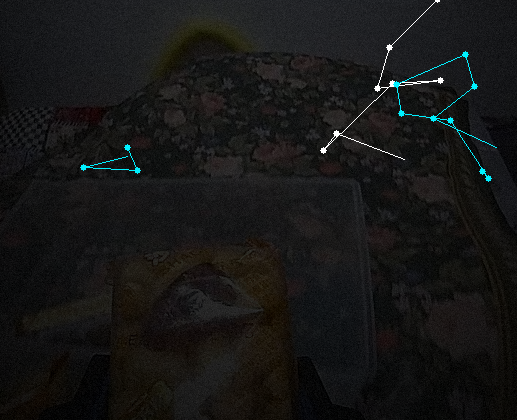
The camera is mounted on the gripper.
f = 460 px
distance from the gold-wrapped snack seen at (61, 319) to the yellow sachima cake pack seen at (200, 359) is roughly 0.206 m
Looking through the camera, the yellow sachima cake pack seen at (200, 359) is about 0.101 m away.
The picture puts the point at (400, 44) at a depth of 1.521 m.
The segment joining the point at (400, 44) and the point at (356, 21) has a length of 0.174 m.
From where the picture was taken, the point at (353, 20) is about 1.489 m away.
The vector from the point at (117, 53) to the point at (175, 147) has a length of 1.170 m.
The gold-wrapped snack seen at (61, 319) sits 0.269 m from the camera.
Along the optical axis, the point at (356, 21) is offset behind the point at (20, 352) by 1.279 m.
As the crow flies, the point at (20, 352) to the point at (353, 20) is 1.549 m.
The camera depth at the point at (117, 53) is 1.603 m.
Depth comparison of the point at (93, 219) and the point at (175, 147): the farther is the point at (175, 147).
